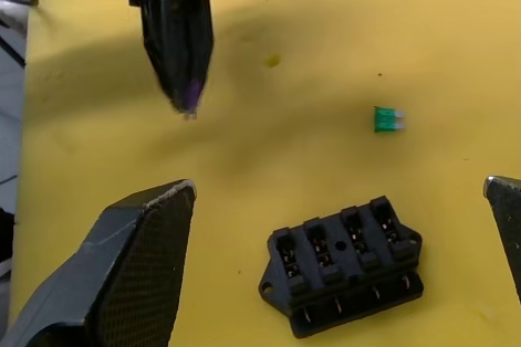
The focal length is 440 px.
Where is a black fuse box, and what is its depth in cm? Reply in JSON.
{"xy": [341, 267], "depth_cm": 18.8}
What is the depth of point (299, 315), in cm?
19.6
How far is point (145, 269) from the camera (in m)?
0.072
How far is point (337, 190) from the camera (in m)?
0.240
